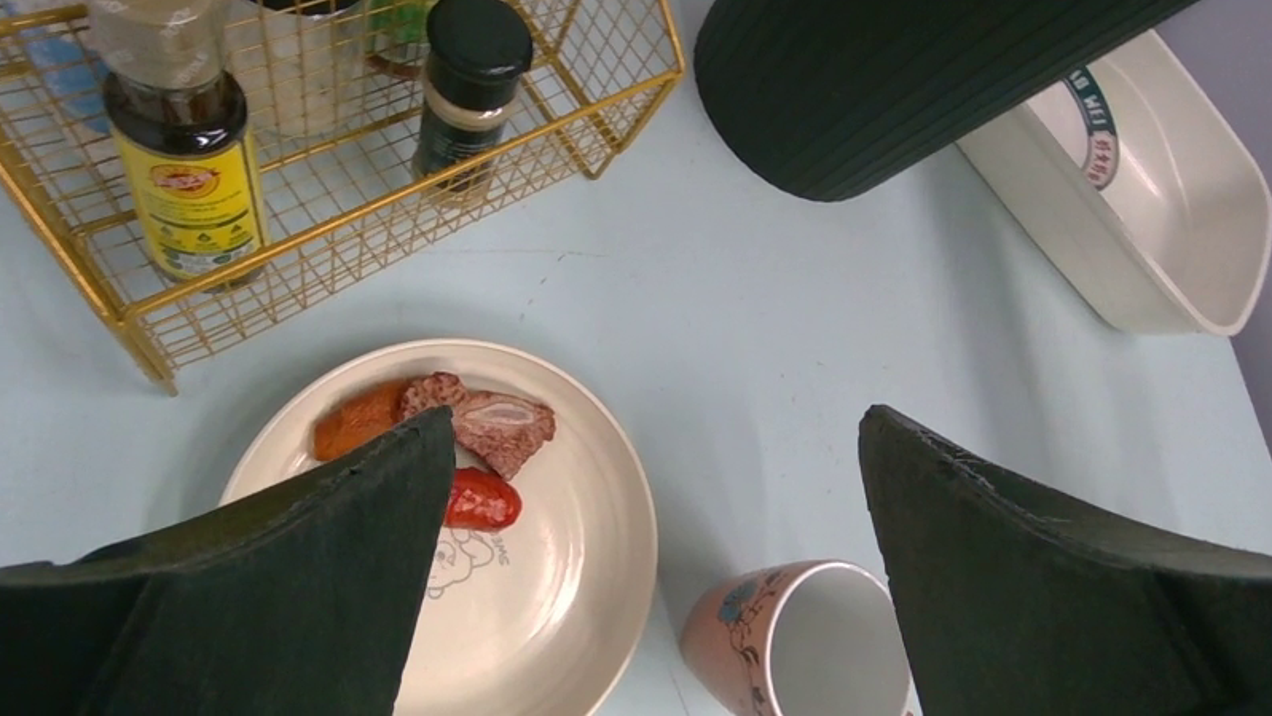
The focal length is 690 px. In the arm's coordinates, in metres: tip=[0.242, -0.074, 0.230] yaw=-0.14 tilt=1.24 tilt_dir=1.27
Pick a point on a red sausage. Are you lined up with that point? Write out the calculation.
Red sausage: pixel (486, 501)
Where the gripper would land if it went straight down: (482, 505)
Gap right in the picture ≈ 0.002 m
Gap up in the picture ≈ 0.002 m
Picture right, in the arm's axes = (cos(yaw), sin(yaw)) = (cos(-0.14), sin(-0.14)) = (0.990, -0.140)
Picture up, in the arm's axes = (-sin(yaw), cos(yaw)) = (0.140, 0.990)
Move = gap right · picture right + gap up · picture up = 0.002 · (0.990, -0.140) + 0.002 · (0.140, 0.990) = (0.002, 0.002) m
Goal = tip + move = (0.242, -0.074) + (0.002, 0.002) = (0.244, -0.072) m
Distance to move = √(0.002² + 0.002²) = 0.003 m
Lined up (within 0.02 m)? 0.003 < 0.02, so yes
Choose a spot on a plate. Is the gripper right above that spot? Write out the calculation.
Plate: pixel (537, 595)
Where the gripper would land if it went straight down: (482, 505)
Gap right in the picture ≈ 0.035 m
Gap up in the picture ≈ -0.042 m
Picture right, in the arm's axes = (cos(yaw), sin(yaw)) = (cos(-0.14), sin(-0.14)) = (0.990, -0.140)
Picture up, in the arm's axes = (-sin(yaw), cos(yaw)) = (0.140, 0.990)
Move = gap right · picture right + gap up · picture up = 0.035 · (0.990, -0.140) + (-0.042) · (0.140, 0.990) = (0.029, -0.046) m
Goal = tip + move = (0.242, -0.074) + (0.029, -0.046) = (0.271, -0.120) m
Distance to move = √(0.029² + (-0.046)²) = 0.054 m
Lined up (within 0.02 m)? 0.054 ≥ 0.02, so no
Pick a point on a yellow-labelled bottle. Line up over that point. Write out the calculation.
Yellow-labelled bottle: pixel (172, 94)
Where the gripper would land if it went straight down: (482, 505)
Gap right in the picture ≈ -0.118 m
Gap up in the picture ≈ 0.095 m
Picture right, in the arm's axes = (cos(yaw), sin(yaw)) = (cos(-0.14), sin(-0.14)) = (0.990, -0.140)
Picture up, in the arm's axes = (-sin(yaw), cos(yaw)) = (0.140, 0.990)
Move = gap right · picture right + gap up · picture up = -0.118 · (0.990, -0.140) + 0.095 · (0.140, 0.990) = (-0.104, 0.111) m
Goal = tip + move = (0.242, -0.074) + (-0.104, 0.111) = (0.138, 0.037) m
Distance to move = √((-0.104)² + 0.111²) = 0.152 m
Lined up before the move (within 0.02 m)? 0.152 ≥ 0.02, so no
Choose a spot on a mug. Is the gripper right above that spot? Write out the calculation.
Mug: pixel (815, 637)
Where the gripper would land if it went straight down: (482, 505)
Gap right in the picture ≈ 0.169 m
Gap up in the picture ≈ -0.063 m
Picture right, in the arm's axes = (cos(yaw), sin(yaw)) = (cos(-0.14), sin(-0.14)) = (0.990, -0.140)
Picture up, in the arm's axes = (-sin(yaw), cos(yaw)) = (0.140, 0.990)
Move = gap right · picture right + gap up · picture up = 0.169 · (0.990, -0.140) + (-0.063) · (0.140, 0.990) = (0.158, -0.086) m
Goal = tip + move = (0.242, -0.074) + (0.158, -0.086) = (0.400, -0.160) m
Distance to move = √(0.158² + (-0.086)²) = 0.180 m
Lined up (within 0.02 m)? 0.180 ≥ 0.02, so no
